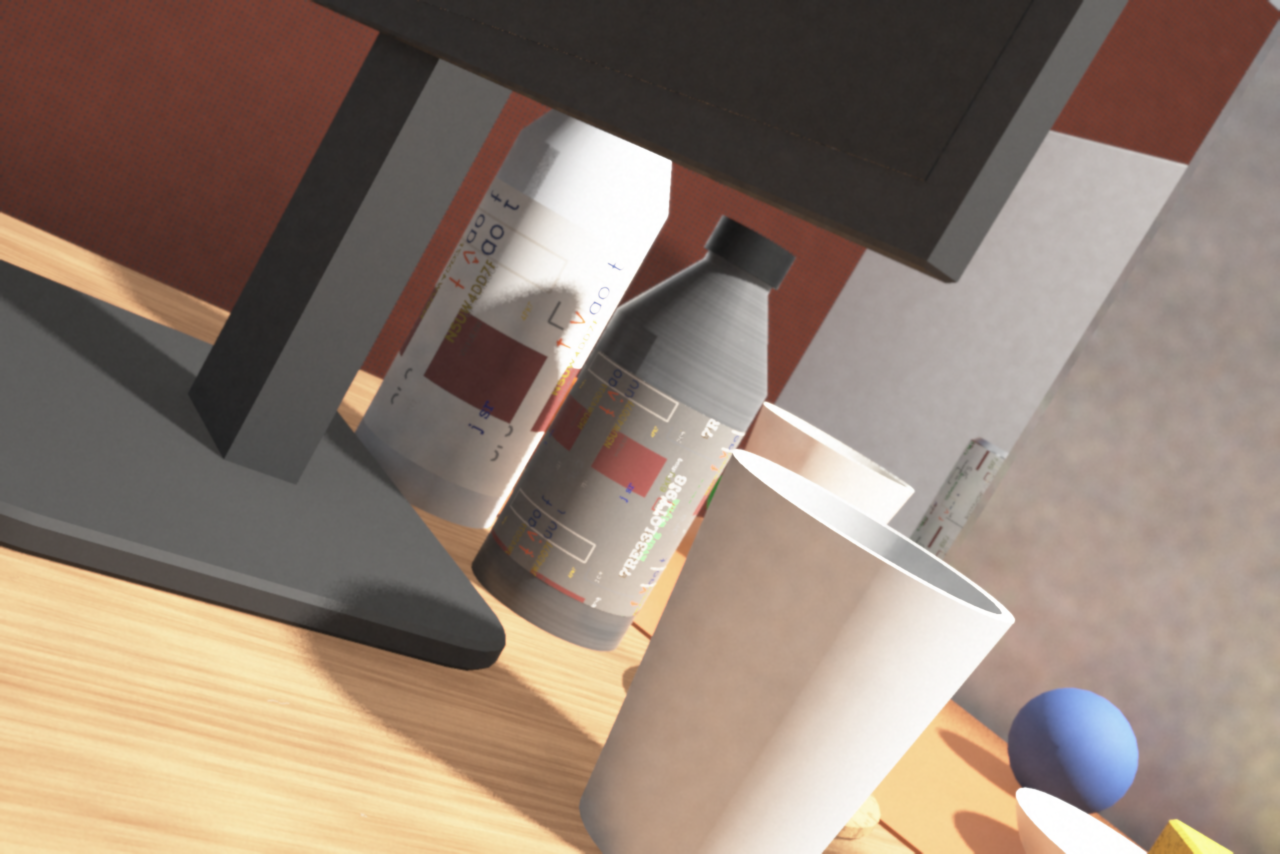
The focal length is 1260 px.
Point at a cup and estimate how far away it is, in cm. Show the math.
Location: (782, 675)
Edge pixels: (650, 641), (903, 753)
Apparent size = sqrt((903 - 650)^2 + (753 - 641)^2) = 277 px
Physical size: about 6.5 cm
Depth = focal length * physical size / apparent size = 1260 * 6.5 / 277 = 29.6 cm
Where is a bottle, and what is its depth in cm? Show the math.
Location: (637, 445)
Edge pixels: (532, 624), (760, 235)
Apparent size = sqrt((760 - 532)^2 + (624 - 235)^2) = 451 px
Physical size: about 15.4 cm
Depth = focal length * physical size / apparent size = 1260 * 15.4 / 451 = 43.0 cm
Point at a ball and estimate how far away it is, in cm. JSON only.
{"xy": [1073, 749], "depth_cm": 55.4}
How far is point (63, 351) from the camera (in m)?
0.399
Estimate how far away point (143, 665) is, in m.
0.268
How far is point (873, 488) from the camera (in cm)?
63.3
